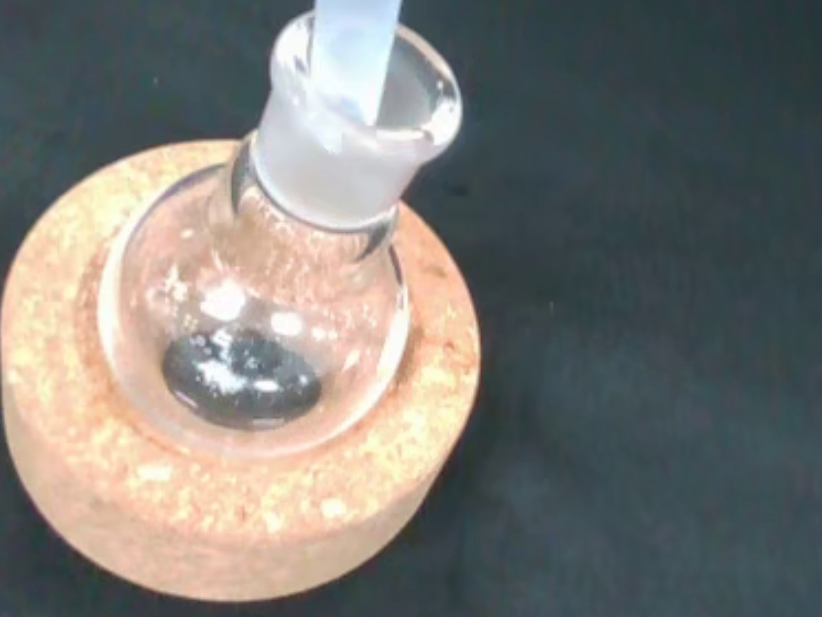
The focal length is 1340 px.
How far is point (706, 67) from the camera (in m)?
0.343
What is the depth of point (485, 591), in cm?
24.8
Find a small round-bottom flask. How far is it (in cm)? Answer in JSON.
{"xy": [252, 291], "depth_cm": 20.9}
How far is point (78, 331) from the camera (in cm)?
21.6
